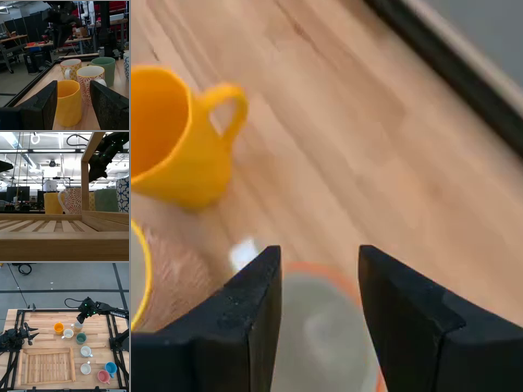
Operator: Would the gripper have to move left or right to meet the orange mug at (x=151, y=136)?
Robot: left
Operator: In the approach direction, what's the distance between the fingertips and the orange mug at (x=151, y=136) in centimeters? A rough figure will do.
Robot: around 21cm
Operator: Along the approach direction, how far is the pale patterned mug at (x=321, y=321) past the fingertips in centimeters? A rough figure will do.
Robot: around 12cm
